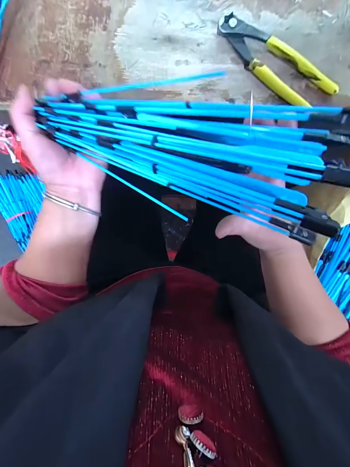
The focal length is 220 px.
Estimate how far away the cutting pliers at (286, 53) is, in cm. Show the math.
Opposite edges: (231, 12), (331, 95)
True span across the line of sight ≈ 16.3 cm
Span in the image = √((331 - 231)² + (95 - 12)²) = 130 px
Depth = focal length × true span / span in the image = 220 × 16.3 / 130 = 27.6 cm
